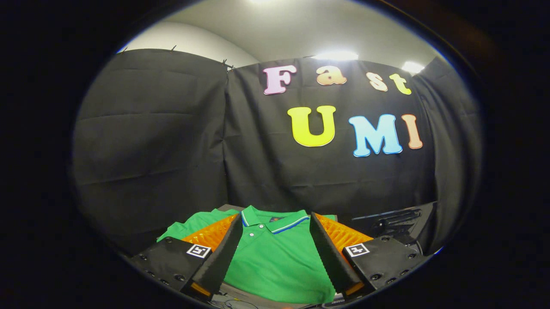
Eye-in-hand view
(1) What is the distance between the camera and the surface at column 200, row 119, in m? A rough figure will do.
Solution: I'd say 0.77 metres.
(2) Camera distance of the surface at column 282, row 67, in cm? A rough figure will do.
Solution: The surface at column 282, row 67 sits about 93 centimetres away.
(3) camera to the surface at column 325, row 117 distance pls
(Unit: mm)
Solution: The surface at column 325, row 117 sits about 876 millimetres away.
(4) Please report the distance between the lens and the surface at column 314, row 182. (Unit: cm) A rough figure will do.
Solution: Somewhere near 89 centimetres.
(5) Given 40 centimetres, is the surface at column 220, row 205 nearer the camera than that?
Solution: nope
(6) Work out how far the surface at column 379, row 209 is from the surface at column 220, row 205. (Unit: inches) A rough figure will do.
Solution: roughly 44 inches
